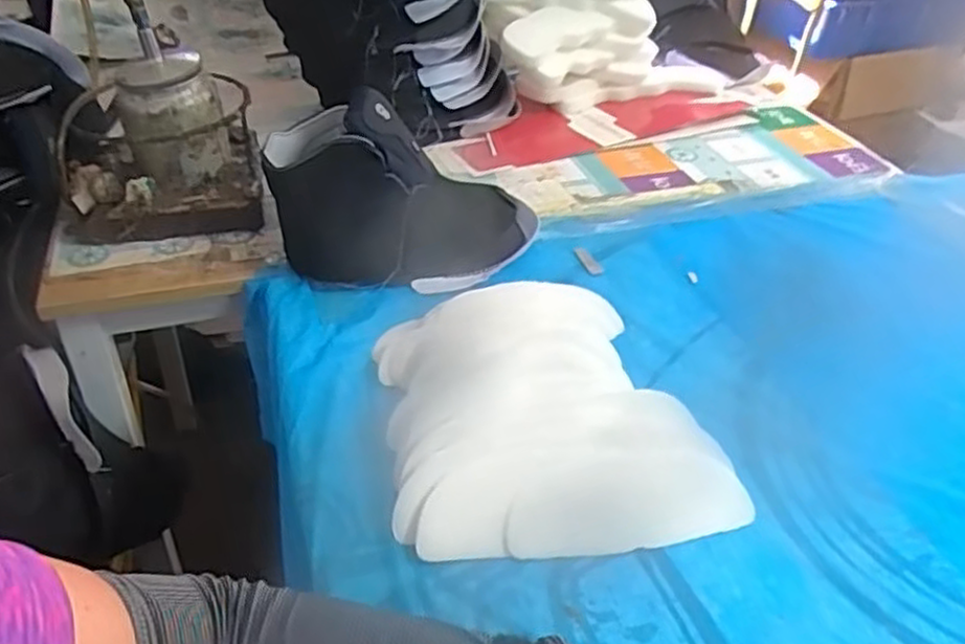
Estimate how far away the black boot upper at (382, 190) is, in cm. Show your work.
Edges: (277, 219), (537, 219)
Real size ≈ 25.4 cm
Size in pixels = 537 − 277 = 260 px
Focal length ≈ 770 px
Depth = focal length × real size ÷ size in pixels = 770 × 25.4 ÷ 260 = 75.2 cm
